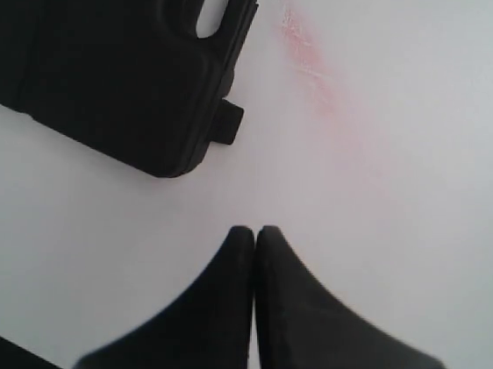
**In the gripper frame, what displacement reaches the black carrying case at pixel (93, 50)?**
3.7 inches to the left, then 1.7 inches up, then 6.7 inches forward

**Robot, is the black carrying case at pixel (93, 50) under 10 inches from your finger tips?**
yes

